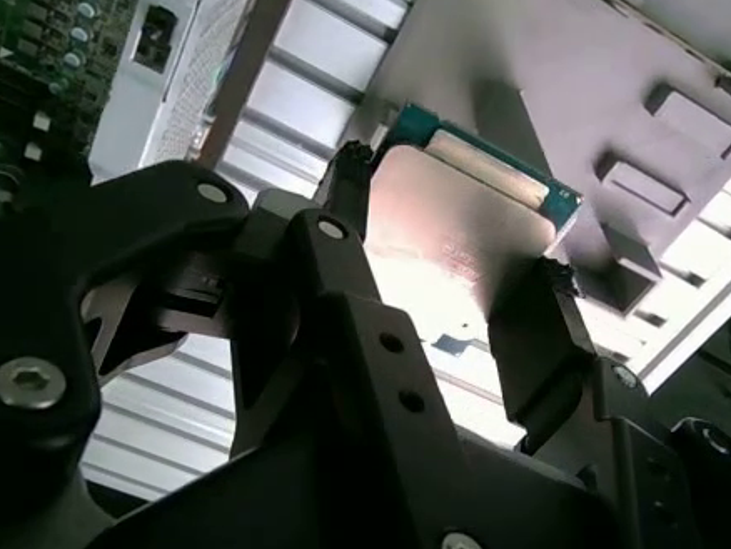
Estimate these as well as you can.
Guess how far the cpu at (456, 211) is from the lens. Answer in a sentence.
The camera is 141 mm from the cpu at (456, 211).
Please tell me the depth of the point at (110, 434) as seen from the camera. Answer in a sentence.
I'd say 552 mm.
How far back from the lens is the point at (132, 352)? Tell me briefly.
Around 101 mm.
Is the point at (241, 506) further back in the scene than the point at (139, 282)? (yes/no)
No
